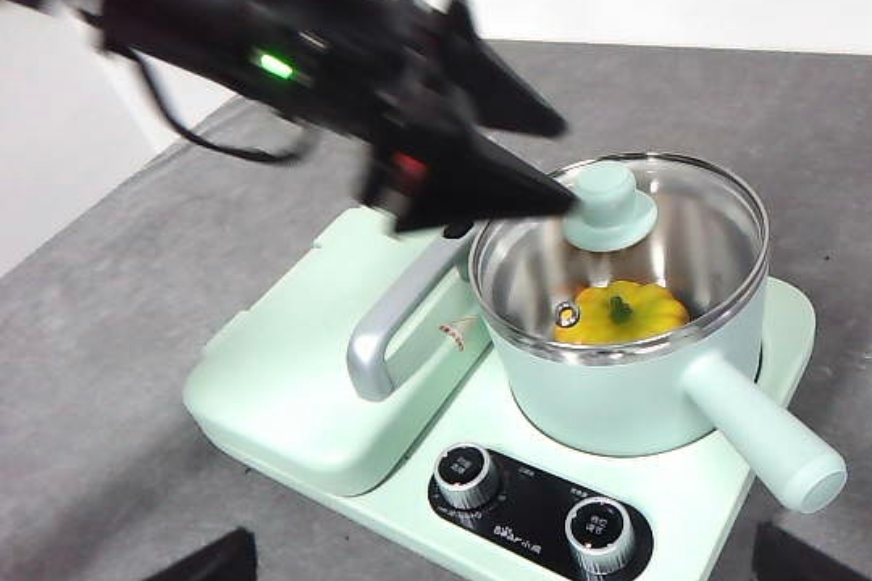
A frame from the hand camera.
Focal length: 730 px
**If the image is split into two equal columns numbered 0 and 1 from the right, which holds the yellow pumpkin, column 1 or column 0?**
column 0

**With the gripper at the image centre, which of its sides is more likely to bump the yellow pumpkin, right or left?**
right

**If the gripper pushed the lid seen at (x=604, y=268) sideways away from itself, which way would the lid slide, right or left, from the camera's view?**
right

